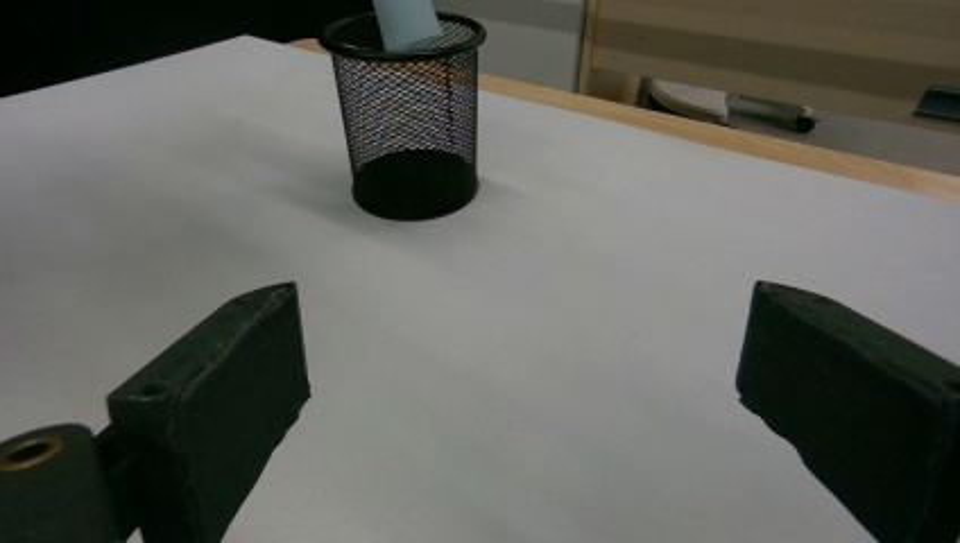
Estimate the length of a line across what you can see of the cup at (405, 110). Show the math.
Real span ≈ 7.6 cm
Edge pixels: (340, 110), (476, 110)
Span in pixels = 476 - 340 = 136 px
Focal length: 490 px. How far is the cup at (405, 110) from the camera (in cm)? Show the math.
Depth = focal length * real span / span in pixels = 490 * 7.6 / 136 = 27.4 cm
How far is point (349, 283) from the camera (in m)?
0.253
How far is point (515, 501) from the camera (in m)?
0.166
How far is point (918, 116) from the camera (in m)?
1.105
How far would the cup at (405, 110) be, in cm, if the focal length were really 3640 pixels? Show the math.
Depth = focal length * real span / span in pixels = 3640 * 7.6 / 136 = 203.4 cm
